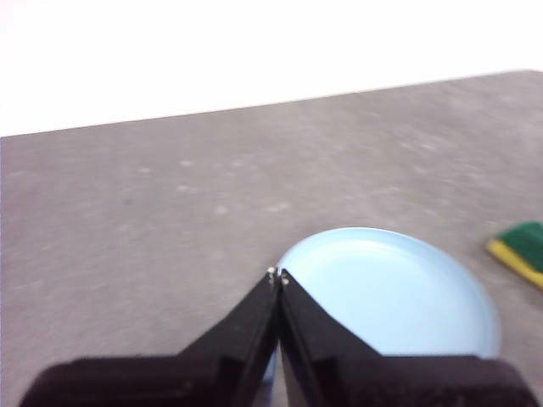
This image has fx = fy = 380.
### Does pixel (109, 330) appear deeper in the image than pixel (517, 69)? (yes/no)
no

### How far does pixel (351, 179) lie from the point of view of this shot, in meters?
roughly 0.586 m

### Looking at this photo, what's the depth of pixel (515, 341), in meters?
roughly 0.356 m

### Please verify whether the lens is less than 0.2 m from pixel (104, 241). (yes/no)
no

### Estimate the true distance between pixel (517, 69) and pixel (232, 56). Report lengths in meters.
roughly 0.787 m

